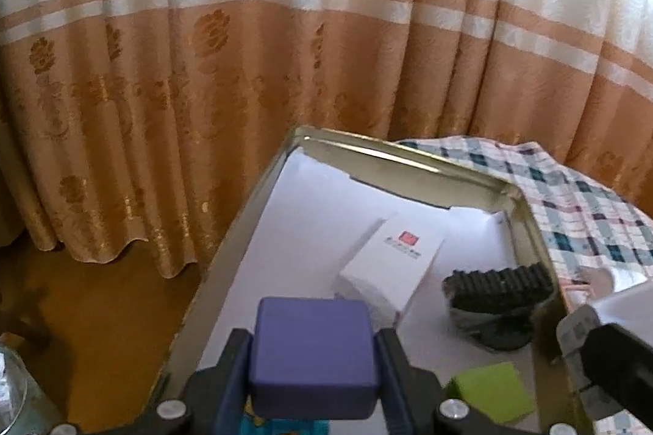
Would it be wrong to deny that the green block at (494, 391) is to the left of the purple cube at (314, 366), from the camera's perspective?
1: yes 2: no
2
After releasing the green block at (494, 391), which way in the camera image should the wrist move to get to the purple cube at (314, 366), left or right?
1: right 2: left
2
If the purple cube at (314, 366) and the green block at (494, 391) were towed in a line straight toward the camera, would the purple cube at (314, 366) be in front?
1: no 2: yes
2
